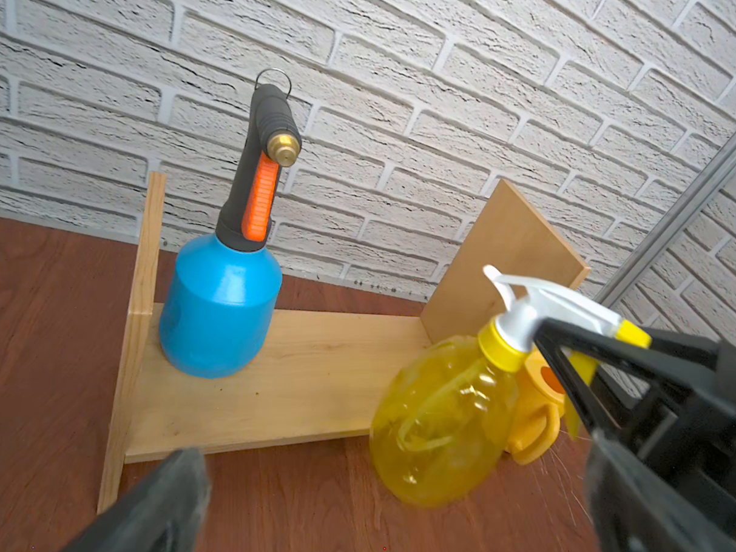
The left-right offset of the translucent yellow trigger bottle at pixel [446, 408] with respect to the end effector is 2.8 cm to the right.
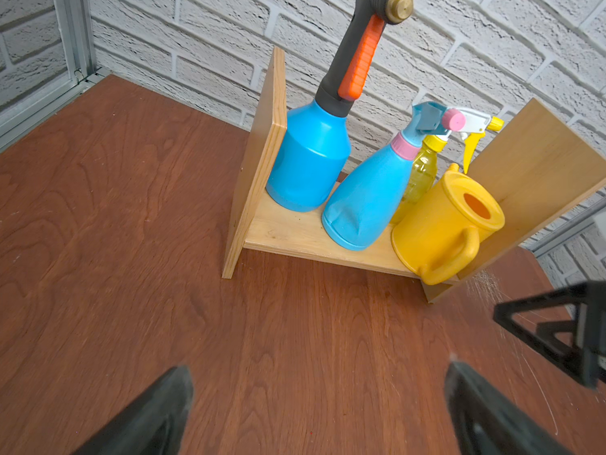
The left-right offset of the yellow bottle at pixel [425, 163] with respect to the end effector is 14.6 cm to the right.
